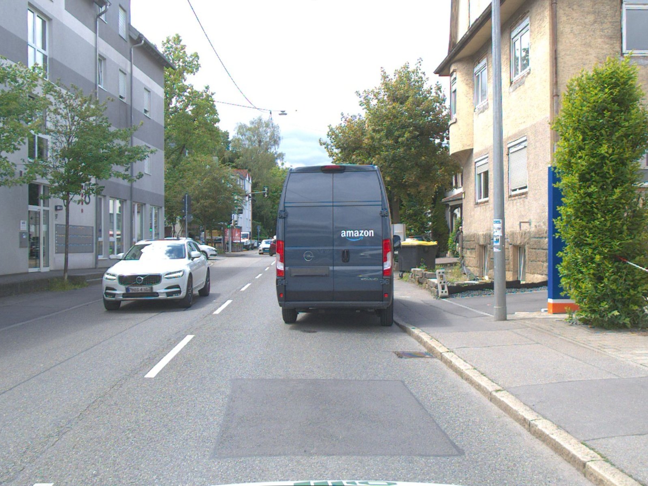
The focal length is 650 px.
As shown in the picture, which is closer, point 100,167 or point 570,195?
point 570,195

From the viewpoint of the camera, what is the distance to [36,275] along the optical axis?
70.7 ft

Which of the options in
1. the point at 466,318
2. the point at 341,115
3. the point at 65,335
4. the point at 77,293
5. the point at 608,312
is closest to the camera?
the point at 608,312

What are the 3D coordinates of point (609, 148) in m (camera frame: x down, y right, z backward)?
(-1.28, 4.07, -9.38)

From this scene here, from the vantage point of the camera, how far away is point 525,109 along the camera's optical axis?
18721 millimetres

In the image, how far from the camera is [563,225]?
1038cm

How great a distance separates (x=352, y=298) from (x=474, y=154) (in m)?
14.4

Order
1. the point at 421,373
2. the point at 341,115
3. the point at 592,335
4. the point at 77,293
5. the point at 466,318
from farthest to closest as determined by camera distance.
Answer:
1. the point at 341,115
2. the point at 77,293
3. the point at 466,318
4. the point at 592,335
5. the point at 421,373

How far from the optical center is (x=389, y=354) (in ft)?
29.3

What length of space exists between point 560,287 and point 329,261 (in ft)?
13.6

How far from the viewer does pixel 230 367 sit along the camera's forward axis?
7874 mm

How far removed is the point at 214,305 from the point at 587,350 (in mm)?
9159

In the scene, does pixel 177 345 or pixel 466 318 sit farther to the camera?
pixel 466 318

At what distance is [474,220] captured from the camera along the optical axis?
945 inches

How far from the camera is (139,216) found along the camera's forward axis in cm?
3301

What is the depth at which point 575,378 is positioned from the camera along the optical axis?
650 cm

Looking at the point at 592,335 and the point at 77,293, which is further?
the point at 77,293

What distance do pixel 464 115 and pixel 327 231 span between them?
14.9 m

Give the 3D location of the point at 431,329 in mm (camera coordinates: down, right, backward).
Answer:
(1313, 1712, -10489)

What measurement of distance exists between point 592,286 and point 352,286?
3667mm

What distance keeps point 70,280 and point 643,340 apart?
17593 millimetres

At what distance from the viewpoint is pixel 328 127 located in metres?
29.9

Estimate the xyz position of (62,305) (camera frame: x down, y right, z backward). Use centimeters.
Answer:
(145, -640, -1592)
